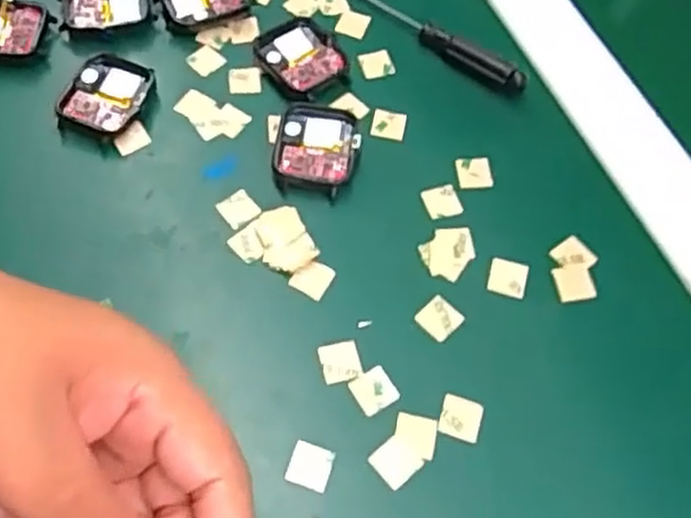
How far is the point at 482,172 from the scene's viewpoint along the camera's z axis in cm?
36.2

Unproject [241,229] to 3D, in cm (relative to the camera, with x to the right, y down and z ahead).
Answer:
(-4.6, -1.3, 33.4)

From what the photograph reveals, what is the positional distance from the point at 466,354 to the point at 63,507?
0.174 metres

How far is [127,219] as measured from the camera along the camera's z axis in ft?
1.088

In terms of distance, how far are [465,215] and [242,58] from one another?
137 millimetres

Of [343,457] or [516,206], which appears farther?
[516,206]

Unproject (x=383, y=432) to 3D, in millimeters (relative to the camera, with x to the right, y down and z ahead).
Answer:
(14, 67, 303)

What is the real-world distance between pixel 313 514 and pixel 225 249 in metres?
0.116

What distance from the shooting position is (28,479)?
0.661 feet

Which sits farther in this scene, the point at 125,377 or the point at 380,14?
the point at 380,14

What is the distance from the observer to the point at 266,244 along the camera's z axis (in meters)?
0.331

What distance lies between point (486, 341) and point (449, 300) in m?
0.023

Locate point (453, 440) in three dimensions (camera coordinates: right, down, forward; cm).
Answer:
(4.2, 7.0, 30.5)

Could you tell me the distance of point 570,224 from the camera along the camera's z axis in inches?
13.93

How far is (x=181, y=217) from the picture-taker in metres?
0.336

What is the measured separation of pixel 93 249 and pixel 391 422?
14.6 centimetres

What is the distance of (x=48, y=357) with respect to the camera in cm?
21.5

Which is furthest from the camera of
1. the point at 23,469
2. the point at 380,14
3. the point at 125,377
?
the point at 380,14

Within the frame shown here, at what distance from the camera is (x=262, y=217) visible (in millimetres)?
337

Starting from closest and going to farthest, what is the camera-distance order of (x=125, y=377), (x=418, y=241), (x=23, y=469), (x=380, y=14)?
(x=23, y=469), (x=125, y=377), (x=418, y=241), (x=380, y=14)

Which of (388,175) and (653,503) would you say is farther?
(388,175)

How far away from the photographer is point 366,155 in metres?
0.354

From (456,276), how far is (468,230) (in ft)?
0.074
